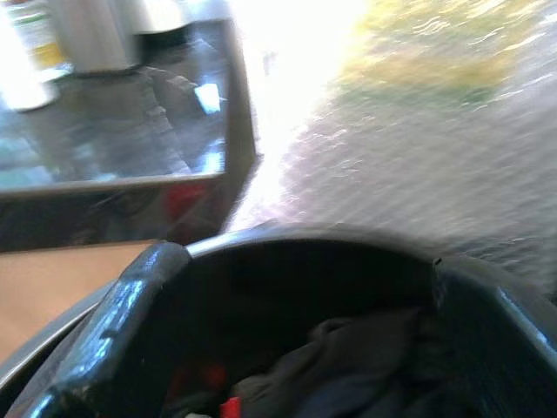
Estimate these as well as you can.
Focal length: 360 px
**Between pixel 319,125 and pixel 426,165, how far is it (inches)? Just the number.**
2.3

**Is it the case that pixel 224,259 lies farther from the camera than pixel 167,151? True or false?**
False

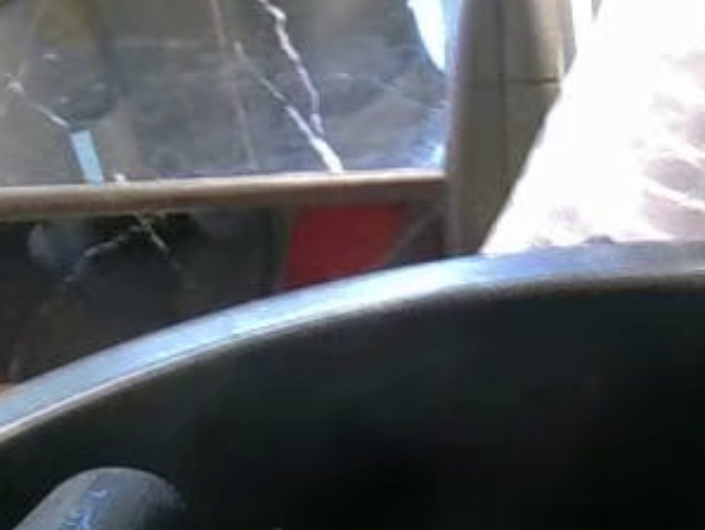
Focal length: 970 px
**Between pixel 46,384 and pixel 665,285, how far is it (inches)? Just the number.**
3.5

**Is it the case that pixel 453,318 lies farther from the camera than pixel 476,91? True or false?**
False

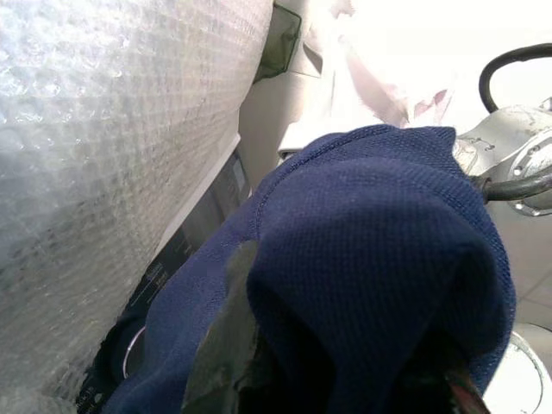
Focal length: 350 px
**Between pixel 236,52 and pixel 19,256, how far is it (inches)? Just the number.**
7.4

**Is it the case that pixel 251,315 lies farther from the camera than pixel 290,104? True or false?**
False

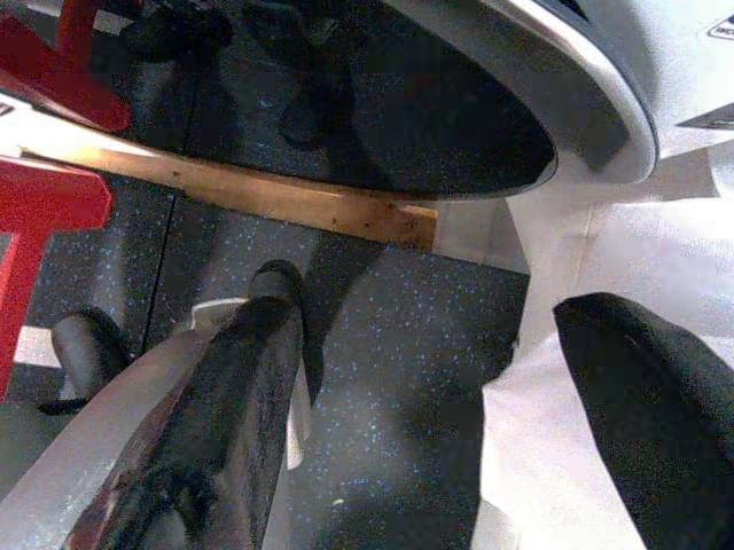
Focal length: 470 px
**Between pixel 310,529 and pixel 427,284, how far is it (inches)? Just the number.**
14.4

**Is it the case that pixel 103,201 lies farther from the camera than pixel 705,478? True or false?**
True

